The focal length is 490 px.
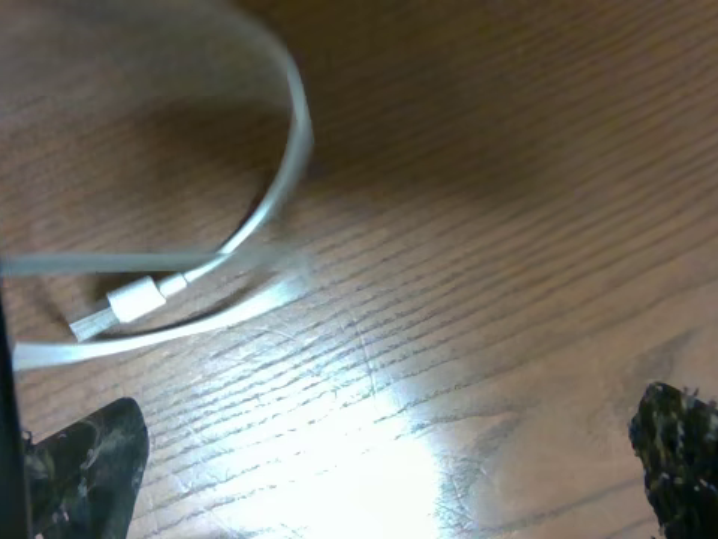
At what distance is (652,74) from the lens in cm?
17.0

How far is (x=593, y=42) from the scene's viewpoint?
16.6 centimetres

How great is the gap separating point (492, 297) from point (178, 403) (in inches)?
4.60

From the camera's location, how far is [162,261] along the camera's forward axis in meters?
0.16

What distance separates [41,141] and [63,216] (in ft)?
0.08

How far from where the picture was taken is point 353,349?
0.568ft

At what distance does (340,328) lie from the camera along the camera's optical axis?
0.563 feet

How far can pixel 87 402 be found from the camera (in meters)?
0.17

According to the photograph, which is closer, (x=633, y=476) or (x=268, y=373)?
(x=268, y=373)

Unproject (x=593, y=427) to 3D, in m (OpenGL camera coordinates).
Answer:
(0.094, -0.063, -0.189)

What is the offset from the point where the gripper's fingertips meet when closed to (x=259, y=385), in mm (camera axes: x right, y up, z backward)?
(-38, -6, -76)

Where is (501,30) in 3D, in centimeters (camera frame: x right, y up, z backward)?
(4.9, 8.1, -16.2)

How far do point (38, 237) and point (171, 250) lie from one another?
4.0 cm

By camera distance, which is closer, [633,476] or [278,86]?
[278,86]

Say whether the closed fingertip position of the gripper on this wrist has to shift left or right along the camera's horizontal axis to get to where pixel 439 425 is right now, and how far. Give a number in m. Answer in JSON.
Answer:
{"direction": "right", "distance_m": 0.027}

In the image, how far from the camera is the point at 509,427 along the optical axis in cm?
18.5

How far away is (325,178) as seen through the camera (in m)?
0.16

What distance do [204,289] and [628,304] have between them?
157mm

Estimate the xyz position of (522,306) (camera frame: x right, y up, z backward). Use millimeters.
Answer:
(61, -14, -178)

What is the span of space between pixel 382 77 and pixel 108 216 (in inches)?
3.91

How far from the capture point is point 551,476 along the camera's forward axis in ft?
0.62

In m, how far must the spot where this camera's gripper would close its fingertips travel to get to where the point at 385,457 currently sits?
0.09

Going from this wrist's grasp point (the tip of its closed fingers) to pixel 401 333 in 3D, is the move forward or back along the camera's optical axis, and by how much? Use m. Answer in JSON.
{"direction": "forward", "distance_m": 0.079}

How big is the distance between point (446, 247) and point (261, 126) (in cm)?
7.5
